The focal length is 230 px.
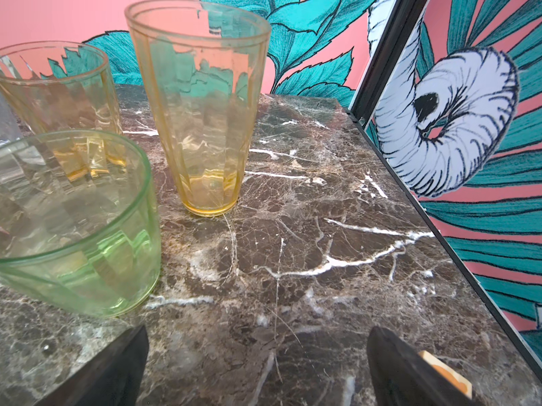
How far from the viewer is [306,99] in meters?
0.421

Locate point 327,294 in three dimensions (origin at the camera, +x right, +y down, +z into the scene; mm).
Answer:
(45, 70, 187)

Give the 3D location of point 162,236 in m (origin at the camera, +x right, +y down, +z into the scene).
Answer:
(-0.096, 0.028, 0.195)

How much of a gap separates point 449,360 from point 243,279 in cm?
16.0

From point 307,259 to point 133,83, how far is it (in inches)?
15.46

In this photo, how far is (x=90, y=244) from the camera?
8.6 centimetres

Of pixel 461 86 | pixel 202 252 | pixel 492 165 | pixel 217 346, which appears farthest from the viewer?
pixel 461 86

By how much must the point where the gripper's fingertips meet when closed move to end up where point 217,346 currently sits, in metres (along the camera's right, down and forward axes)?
(-0.028, 0.037, 0.056)

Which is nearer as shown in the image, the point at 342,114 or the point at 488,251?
the point at 488,251

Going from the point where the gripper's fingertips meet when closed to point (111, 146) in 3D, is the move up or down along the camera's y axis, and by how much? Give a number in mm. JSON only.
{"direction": "up", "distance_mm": 85}

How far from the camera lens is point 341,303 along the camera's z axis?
0.605 feet

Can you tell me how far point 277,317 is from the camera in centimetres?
16.8

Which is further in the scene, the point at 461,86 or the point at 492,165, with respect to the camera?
the point at 461,86

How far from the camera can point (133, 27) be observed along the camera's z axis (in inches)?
4.60

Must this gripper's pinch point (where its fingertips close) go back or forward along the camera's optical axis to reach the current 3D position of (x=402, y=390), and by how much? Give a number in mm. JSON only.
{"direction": "back", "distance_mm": 19}

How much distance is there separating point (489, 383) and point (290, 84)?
43.2 cm

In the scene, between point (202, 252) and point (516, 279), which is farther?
point (516, 279)

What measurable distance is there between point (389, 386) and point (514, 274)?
10.55 inches

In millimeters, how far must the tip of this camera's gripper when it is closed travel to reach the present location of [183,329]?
84

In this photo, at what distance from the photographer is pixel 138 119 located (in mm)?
302

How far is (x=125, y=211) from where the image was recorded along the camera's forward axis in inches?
3.77

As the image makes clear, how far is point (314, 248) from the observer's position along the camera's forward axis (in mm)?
215

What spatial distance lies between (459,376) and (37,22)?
583mm

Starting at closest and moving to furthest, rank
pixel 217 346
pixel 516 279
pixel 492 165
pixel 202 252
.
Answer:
pixel 217 346 → pixel 202 252 → pixel 516 279 → pixel 492 165

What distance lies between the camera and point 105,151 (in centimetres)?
13.4

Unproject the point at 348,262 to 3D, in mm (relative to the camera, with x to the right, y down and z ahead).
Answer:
(69, 51, 212)

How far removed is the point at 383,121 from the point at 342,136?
0.449 feet
